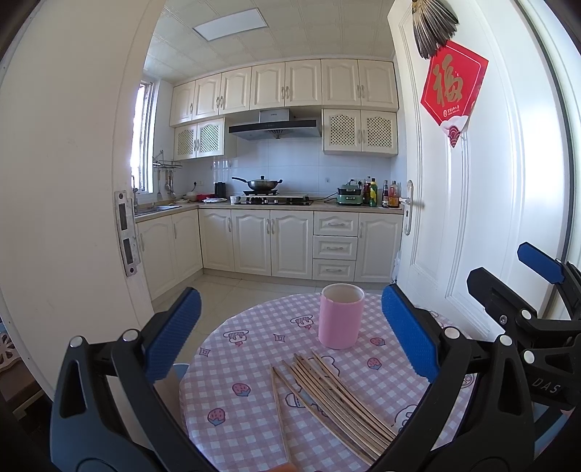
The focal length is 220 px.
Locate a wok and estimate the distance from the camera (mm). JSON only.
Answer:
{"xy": [261, 185], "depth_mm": 2252}

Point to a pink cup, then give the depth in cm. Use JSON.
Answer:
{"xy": [341, 316], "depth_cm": 35.6}

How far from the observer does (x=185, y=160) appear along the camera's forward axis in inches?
101.84

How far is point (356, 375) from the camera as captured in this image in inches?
11.77

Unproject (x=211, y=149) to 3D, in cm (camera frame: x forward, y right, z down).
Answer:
(233.8, -92.2, -84.0)

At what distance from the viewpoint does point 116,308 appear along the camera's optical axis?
0.248 meters

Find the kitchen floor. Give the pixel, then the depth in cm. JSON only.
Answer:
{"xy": [225, 291], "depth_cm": 197.3}

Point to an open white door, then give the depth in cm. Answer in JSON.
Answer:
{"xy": [472, 182], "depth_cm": 48.3}

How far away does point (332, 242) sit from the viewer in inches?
78.59

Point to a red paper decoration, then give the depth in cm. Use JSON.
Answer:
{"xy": [454, 87], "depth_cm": 46.4}

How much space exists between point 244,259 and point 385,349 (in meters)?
1.974

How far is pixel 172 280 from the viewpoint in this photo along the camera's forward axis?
181.0cm

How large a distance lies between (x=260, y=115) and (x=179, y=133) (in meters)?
1.115

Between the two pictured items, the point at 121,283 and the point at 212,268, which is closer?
the point at 121,283

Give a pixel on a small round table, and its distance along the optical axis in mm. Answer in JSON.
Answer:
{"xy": [254, 410], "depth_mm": 231}

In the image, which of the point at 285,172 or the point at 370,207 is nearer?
the point at 370,207

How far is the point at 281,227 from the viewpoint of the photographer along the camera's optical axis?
206.7cm

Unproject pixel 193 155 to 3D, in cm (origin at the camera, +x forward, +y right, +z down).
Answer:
(240.4, -117.4, -81.6)

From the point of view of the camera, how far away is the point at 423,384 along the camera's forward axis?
0.246 metres

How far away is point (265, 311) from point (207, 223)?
6.234ft

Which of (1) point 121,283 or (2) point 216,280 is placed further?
(2) point 216,280

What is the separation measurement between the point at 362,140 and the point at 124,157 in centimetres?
210.4

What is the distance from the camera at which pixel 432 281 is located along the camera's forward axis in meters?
0.686
